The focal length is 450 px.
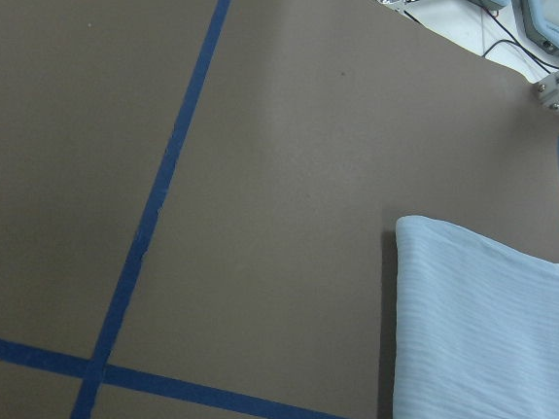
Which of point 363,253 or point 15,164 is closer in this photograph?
point 15,164

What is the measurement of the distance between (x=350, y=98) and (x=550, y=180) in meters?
0.245

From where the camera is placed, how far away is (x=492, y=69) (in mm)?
511

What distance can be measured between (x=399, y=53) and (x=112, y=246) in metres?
0.337

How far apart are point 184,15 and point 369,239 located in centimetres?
23.2

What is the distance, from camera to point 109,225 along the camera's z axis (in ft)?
0.905

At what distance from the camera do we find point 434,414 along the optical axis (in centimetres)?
31.0

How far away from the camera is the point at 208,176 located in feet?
1.036

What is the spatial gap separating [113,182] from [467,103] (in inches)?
14.31

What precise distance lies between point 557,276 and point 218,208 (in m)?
0.330

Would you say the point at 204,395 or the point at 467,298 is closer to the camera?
the point at 204,395

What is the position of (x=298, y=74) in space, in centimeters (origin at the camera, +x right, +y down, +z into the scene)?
(1.7, -11.6, 38.7)

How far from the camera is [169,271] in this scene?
281mm

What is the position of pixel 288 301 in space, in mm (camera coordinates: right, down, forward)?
(6, 62, 306)

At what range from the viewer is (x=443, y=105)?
0.452 m

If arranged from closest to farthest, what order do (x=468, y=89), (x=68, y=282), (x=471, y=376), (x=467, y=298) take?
1. (x=68, y=282)
2. (x=471, y=376)
3. (x=467, y=298)
4. (x=468, y=89)

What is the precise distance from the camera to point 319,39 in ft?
1.355

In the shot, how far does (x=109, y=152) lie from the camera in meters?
0.293

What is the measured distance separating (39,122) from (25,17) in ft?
0.267

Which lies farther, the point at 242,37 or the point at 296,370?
the point at 242,37

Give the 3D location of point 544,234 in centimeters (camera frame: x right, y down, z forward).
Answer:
(25.8, 2.5, 44.2)

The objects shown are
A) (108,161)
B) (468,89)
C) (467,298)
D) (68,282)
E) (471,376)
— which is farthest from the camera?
(468,89)

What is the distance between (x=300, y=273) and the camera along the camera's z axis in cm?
31.8
